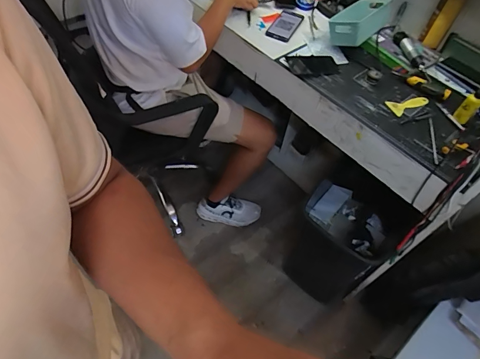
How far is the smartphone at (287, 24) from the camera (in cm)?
109.0
